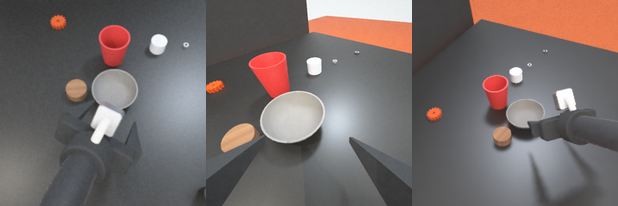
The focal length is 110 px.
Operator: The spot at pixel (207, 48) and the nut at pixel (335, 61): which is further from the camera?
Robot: the spot at pixel (207, 48)
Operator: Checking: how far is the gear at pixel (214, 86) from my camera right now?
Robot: 303 mm
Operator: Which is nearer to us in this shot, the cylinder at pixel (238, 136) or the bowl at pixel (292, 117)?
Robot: the cylinder
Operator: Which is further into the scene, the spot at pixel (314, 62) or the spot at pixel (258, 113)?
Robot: the spot at pixel (314, 62)
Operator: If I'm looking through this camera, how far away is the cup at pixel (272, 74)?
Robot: 208 mm
